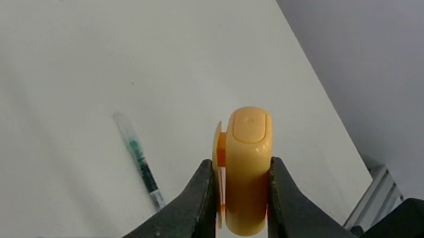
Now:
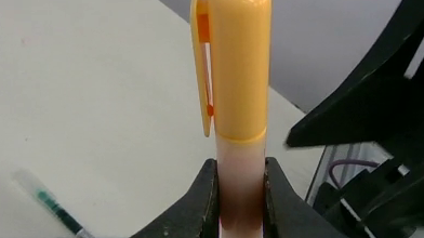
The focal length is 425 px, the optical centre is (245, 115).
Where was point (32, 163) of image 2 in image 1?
[132, 110]
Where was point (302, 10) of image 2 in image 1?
[398, 58]
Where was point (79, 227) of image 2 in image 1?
[155, 187]
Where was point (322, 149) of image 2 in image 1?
[363, 193]
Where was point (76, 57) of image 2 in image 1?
[191, 21]
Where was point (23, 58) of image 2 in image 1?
[149, 4]
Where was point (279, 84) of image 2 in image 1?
[343, 114]
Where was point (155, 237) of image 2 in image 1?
on the gripper
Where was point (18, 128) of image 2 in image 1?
[129, 70]
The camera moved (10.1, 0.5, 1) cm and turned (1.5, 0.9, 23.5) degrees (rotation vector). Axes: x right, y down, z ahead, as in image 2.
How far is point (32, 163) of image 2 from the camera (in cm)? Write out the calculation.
Match in image 1: (132, 110)
Lens distortion: small
With the camera's turn undone = (132, 110) rotated by (-1.5, -0.9, -23.5) degrees = (135, 168)
Disparity in x = 135 - 32 = 103 px
Pixels from centre = 135 - 245 = -110 px
Depth = (focal length * move right - pixels from centre * move ahead) / disparity = (425 * 10.1 - (-110) * 1) / 103 = (4292.5 - (-110)) / 103 = 4402.5 / 103 = 42.7 cm
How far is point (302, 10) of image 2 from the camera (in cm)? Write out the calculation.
Match in image 1: (398, 58)
Lens distortion: small
With the camera's turn undone = (398, 58) rotated by (-1.5, -0.9, -23.5) degrees = (357, 15)
Disparity in x = 357 - 302 = 55 px
Pixels from centre = 357 - 245 = 112 px
Depth = (focal length * move right - pixels from centre * move ahead) / disparity = (425 * 10.1 - 112 * 1) / 55 = (4292.5 - 112) / 55 = 4180.5 / 55 = 76.0 cm
